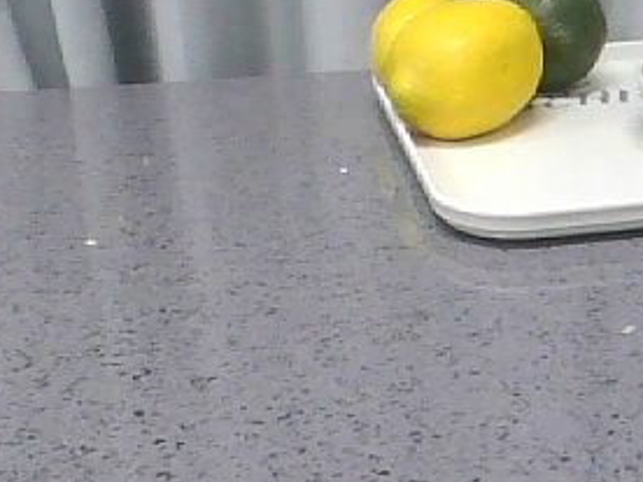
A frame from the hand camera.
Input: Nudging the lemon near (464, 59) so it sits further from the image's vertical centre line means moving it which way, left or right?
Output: right
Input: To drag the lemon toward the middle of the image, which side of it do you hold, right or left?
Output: left
